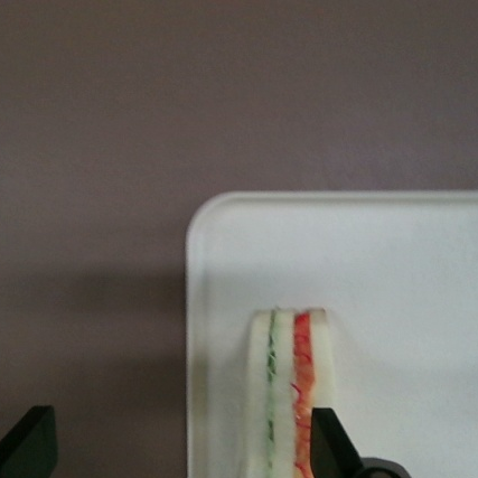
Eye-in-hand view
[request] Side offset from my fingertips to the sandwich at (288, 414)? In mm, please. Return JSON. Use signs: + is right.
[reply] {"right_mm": 52}
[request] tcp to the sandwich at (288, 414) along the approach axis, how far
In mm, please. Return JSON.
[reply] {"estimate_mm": 77}
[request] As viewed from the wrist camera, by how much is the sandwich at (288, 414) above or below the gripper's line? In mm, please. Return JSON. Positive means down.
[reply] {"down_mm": 41}
